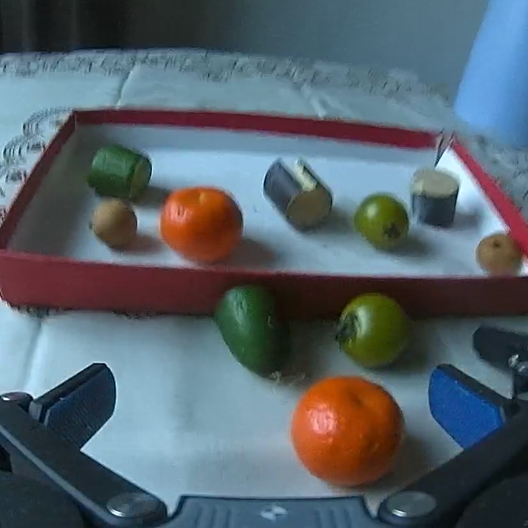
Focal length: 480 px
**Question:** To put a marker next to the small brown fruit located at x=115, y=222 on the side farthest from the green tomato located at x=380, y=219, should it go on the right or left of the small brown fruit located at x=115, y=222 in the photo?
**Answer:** left

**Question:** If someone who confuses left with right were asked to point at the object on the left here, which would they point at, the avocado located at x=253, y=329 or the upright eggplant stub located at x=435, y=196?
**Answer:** the upright eggplant stub

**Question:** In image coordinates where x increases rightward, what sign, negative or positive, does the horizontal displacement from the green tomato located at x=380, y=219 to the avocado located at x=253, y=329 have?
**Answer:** negative

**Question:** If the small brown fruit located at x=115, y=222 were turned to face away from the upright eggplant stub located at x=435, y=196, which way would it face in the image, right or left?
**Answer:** left

